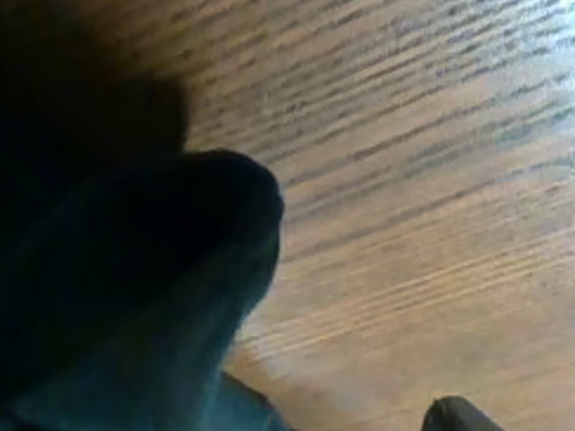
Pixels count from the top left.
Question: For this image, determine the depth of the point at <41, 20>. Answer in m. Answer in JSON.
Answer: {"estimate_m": 0.089}

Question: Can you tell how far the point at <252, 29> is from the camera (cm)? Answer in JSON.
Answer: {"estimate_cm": 9.4}

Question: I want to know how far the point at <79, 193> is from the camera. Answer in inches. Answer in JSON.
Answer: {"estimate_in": 3.7}

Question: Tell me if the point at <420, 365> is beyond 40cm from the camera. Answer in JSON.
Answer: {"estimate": false}

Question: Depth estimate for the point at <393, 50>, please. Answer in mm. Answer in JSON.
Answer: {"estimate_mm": 100}

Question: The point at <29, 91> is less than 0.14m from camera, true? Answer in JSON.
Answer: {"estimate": true}

